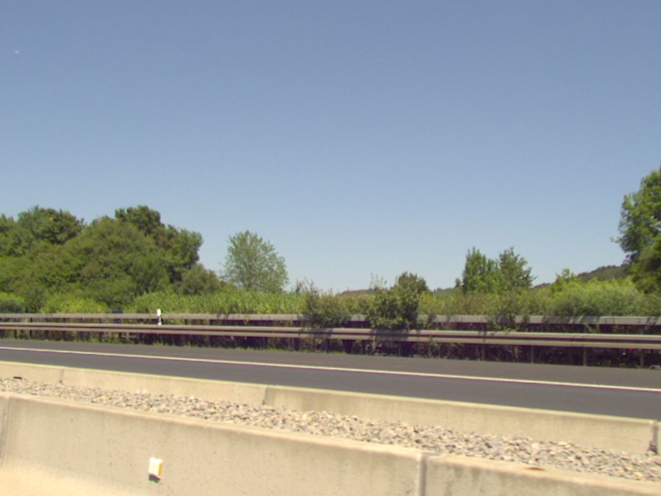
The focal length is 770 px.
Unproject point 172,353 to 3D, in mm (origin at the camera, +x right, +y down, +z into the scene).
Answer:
(-5063, 3283, 24348)

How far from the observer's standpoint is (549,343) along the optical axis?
62.2 feet

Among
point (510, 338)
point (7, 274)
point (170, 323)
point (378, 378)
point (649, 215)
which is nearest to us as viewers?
point (378, 378)

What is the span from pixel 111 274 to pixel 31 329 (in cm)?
4126

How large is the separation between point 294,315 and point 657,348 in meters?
11.4

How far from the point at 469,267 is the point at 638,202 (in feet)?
37.4

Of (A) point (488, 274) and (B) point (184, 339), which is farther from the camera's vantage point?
(A) point (488, 274)

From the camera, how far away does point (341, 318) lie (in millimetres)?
23174

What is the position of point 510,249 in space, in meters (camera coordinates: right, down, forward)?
(13.19, 0.24, 57.53)

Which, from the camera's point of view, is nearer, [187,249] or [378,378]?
[378,378]

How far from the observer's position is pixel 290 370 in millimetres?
17650

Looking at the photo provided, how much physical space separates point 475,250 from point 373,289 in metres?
29.9

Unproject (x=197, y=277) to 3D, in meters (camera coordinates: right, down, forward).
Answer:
(-13.48, 2.94, 77.15)

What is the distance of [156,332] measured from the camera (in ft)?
93.0

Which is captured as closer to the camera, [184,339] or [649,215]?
[184,339]

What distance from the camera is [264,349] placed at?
2533cm

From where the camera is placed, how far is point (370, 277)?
2235 cm

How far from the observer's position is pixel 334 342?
974 inches

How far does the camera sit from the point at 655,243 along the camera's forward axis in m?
49.2

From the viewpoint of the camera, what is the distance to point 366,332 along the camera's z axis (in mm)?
22369

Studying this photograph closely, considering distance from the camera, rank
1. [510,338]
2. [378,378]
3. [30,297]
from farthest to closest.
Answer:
1. [30,297]
2. [510,338]
3. [378,378]

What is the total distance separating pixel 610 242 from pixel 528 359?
34.0 metres

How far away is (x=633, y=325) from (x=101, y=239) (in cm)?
6716
